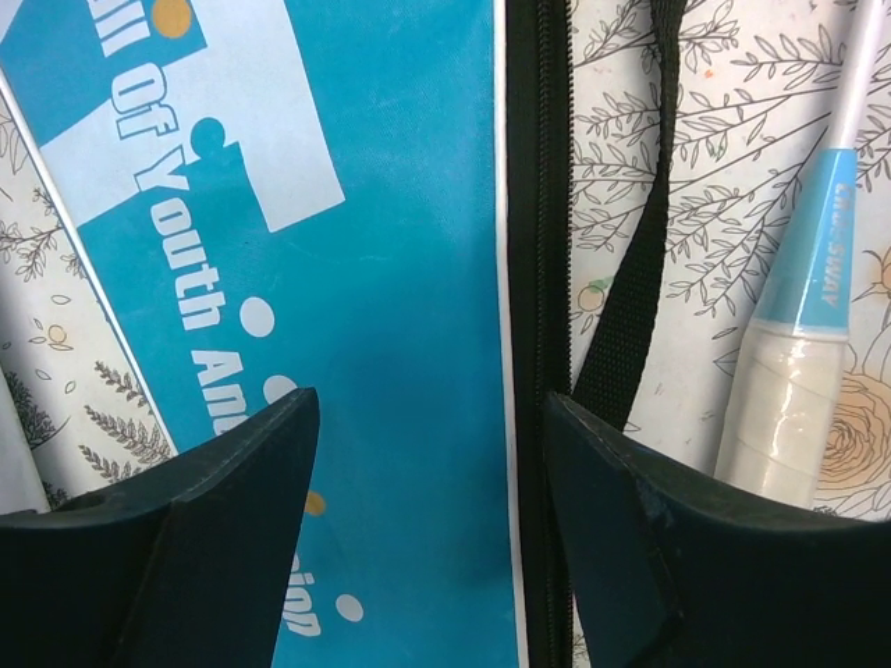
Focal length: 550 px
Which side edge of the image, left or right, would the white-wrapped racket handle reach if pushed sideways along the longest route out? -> left
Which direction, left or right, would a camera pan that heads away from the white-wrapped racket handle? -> left
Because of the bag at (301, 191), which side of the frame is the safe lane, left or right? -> right
